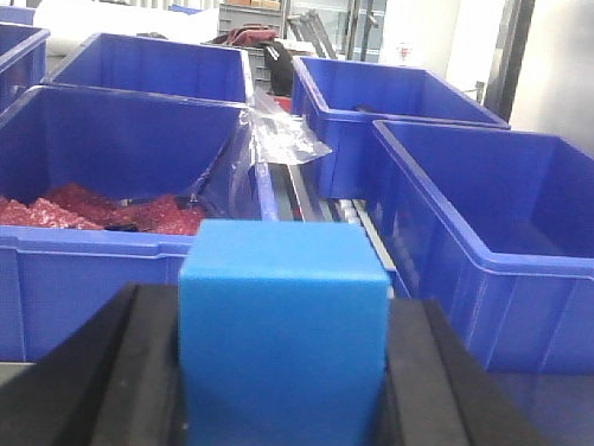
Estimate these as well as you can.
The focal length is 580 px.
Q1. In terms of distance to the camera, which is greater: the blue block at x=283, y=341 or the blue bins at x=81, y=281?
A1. blue bins

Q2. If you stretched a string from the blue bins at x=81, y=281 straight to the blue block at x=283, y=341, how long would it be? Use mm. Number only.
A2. 492

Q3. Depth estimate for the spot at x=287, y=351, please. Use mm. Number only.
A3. 95

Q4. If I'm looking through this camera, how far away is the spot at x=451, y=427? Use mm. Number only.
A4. 82

